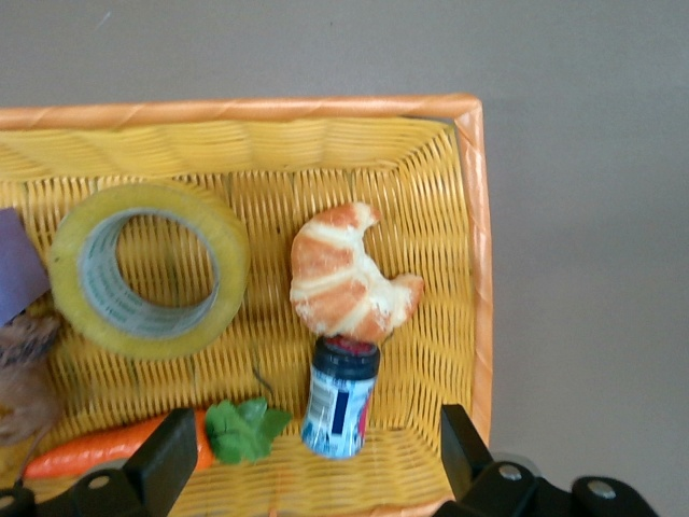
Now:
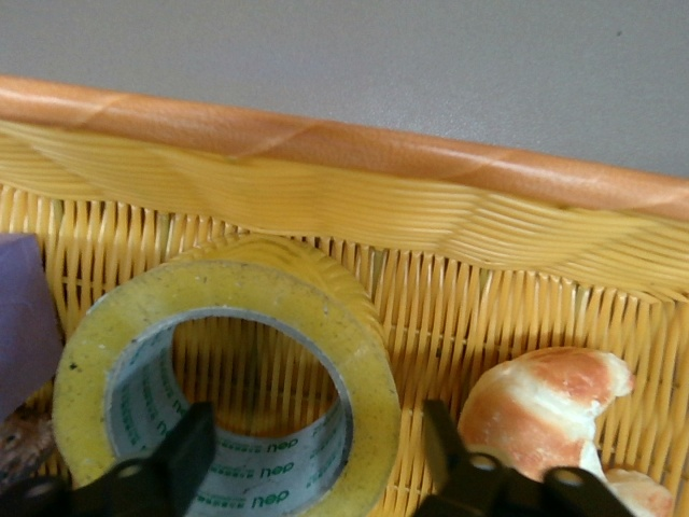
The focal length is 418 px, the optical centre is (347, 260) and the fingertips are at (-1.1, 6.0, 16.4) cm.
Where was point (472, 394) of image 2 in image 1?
[293, 243]
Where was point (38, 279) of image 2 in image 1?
[21, 233]
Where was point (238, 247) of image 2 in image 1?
[136, 184]
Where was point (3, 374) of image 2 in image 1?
[17, 284]
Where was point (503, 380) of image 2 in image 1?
[304, 229]
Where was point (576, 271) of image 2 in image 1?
[336, 162]
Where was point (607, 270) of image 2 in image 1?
[346, 156]
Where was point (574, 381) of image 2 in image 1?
[335, 217]
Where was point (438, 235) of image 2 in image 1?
[246, 155]
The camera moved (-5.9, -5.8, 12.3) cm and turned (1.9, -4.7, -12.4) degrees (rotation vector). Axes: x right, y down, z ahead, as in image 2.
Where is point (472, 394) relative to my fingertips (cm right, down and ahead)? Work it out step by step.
In image 1: (293, 243)
Lens distortion: small
With the camera's turn undone = (293, 243) rotated by (-1.9, 4.7, 12.4) degrees = (331, 249)
Disparity in y = 249 - 394 = -145 px
Pixels from centre = 249 - 260 = -11 px
Depth = (focal length * move down - pixels from centre * move ahead) / disparity = (418 * (-5.8) - (-11) * 12.3) / (-145) = (-2424.4 - (-135.3)) / (-145) = -2289.1 / (-145) = 15.8 cm
Right of the camera = (x - centre x) * depth / focal length = (472 - 347) * 15.8 / 418 = 4.7 cm
Down from the camera = (y - centre y) * depth / focal length = (394 - 260) * 15.8 / 418 = 5.1 cm
Offset = (right, down, depth) - fingertips = (4.7, 5.1, 15.8) - (-1.1, 6.0, 16.4) = (5.8, -0.9, -0.6) cm
Between the fingers? no
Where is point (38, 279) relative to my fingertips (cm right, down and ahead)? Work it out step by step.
In image 1: (21, 233)
Lens distortion: small
With the camera's turn undone = (21, 233) rotated by (-1.9, 4.7, 12.4) degrees = (85, 186)
Disparity in y = 186 - 279 = -93 px
Pixels from centre = 186 - 260 = -74 px
Depth = (focal length * move down - pixels from centre * move ahead) / disparity = (418 * (-5.8) - (-74) * 12.3) / (-93) = (-2424.4 - (-910.2)) / (-93) = -1514.2 / (-93) = 16.3 cm
Right of the camera = (x - centre x) * depth / focal length = (38 - 347) * 16.3 / 418 = -12.0 cm
Down from the camera = (y - centre y) * depth / focal length = (279 - 260) * 16.3 / 418 = 0.7 cm
Offset = (right, down, depth) - fingertips = (-12.0, 0.7, 16.3) - (-1.1, 6.0, 16.4) = (-10.9, -5.3, -0.1) cm
Between the fingers? no
